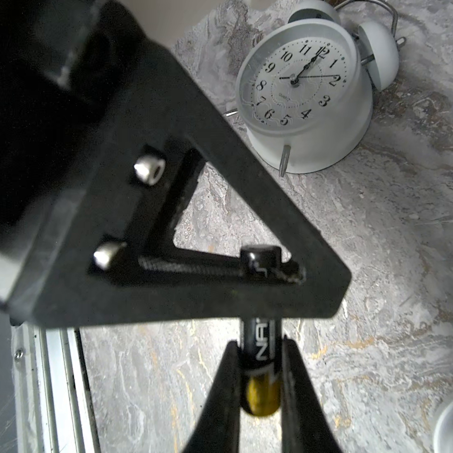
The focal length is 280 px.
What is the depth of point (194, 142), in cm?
6.4
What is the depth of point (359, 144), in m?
0.234
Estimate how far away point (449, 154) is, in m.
0.205
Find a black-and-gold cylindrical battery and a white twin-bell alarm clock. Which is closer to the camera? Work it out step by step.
Black-and-gold cylindrical battery: pixel (258, 386), depth ≈ 8.1 cm
White twin-bell alarm clock: pixel (303, 89), depth ≈ 21.7 cm
Depths: 8.1 < 21.7
Closer to the camera: black-and-gold cylindrical battery
